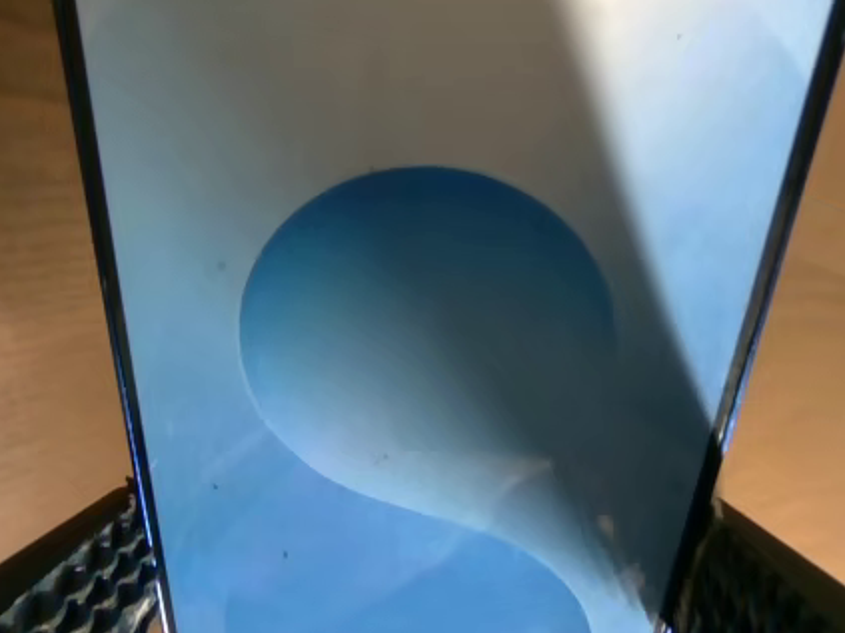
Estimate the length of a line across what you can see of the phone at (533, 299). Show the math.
True size ≈ 7.8 cm
Edges: (104, 299), (768, 299)
Apparent size = 768 − 104 = 664 px
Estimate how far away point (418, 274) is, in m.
0.075
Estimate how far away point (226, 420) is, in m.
0.083
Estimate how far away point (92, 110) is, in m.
0.069
